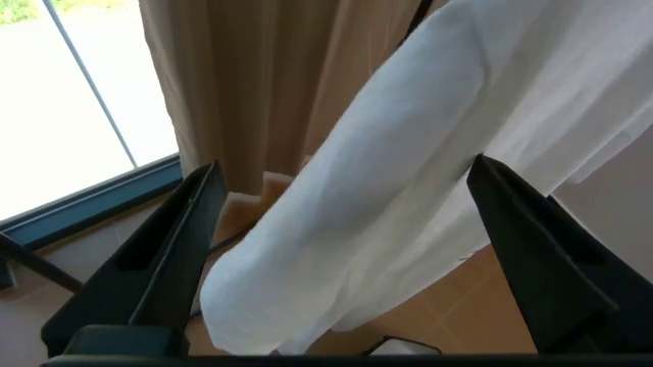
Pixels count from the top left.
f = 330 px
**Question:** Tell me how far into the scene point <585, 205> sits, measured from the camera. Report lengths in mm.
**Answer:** 1520 millimetres

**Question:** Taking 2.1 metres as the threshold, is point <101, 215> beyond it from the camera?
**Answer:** no

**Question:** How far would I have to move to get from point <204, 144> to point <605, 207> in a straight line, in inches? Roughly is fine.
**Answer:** 66 inches

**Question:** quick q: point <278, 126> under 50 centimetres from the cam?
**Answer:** no

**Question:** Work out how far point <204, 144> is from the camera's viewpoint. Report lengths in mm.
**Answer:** 887 millimetres

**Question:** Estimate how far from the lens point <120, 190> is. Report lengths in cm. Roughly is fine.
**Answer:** 124 centimetres

